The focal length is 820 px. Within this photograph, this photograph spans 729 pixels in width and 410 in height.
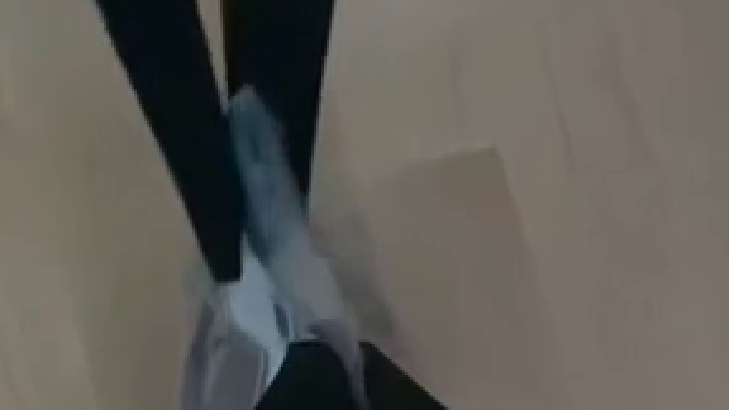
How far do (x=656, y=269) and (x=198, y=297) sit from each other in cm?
13.0

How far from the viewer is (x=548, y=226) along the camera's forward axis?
0.787 feet

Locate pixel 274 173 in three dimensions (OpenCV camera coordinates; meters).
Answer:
(-0.011, -0.004, 0.101)

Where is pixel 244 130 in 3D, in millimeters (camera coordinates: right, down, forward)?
(-15, -9, 100)

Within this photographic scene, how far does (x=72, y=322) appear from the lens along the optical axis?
0.741 feet

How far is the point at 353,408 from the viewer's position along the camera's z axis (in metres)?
0.085

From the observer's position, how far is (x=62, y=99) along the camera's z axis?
0.765 feet

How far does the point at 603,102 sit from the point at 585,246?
42mm

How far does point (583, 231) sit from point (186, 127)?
0.167 metres

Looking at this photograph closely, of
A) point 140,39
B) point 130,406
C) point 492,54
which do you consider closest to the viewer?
point 140,39

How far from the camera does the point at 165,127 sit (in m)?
0.096

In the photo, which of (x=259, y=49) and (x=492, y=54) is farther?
(x=492, y=54)

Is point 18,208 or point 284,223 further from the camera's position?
point 18,208

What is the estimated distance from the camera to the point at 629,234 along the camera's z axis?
24.1 centimetres

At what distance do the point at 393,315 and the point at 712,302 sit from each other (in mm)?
90

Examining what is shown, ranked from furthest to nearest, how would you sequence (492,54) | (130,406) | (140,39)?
(492,54), (130,406), (140,39)

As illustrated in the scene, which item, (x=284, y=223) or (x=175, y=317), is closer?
(x=284, y=223)

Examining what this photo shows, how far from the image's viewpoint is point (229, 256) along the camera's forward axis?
0.341ft

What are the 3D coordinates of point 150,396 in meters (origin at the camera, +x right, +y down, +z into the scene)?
(-0.061, 0.054, 0.225)

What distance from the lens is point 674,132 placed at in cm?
24.6

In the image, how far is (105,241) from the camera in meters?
0.229

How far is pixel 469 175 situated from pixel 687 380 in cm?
8.3

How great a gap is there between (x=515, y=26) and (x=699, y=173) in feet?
0.220
